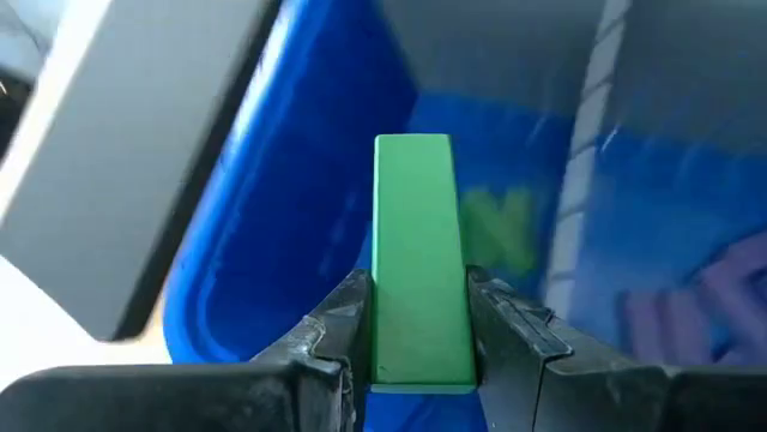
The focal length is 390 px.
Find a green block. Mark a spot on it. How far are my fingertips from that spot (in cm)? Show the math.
Where the fingertips would meet: pixel (422, 287), depth ~ 11.0 cm
Green block: pixel (422, 323), depth ~ 9.1 cm
Ahead = object depth - fingertip depth = 9.1 - 11.0 = -1.9 cm
Right of the fingertips ~ -0.2 cm
Down from the fingertips ~ 0.5 cm
Straight-line distance = sqrt(ahead**2 + right**2 + down**2) = sqrt((-1.9)**2 + (-0.2)**2 + 0.5**2) = 2.0 cm
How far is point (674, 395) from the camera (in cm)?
3.6
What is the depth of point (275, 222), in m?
0.284
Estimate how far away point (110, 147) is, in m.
0.544
